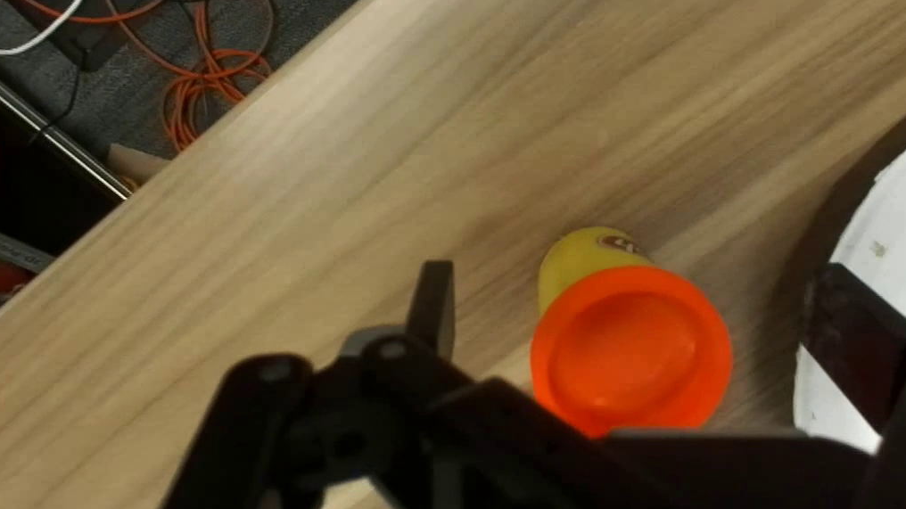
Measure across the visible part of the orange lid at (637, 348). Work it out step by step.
Actual size: about 5.0 cm
Edges: (530, 359), (728, 339)
Size in the image = sqrt((728 - 530)^2 + (359 - 339)^2) = 199 px
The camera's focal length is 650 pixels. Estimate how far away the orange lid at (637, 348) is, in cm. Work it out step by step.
Depth = focal length * actual size / size in the image = 650 * 5.0 / 199 = 16.3 cm
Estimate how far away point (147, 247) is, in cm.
20.6
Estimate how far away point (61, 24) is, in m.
1.170
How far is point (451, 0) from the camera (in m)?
0.188
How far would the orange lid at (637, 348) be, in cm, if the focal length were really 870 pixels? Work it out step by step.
Depth = focal length * actual size / size in the image = 870 * 5.0 / 199 = 21.9 cm
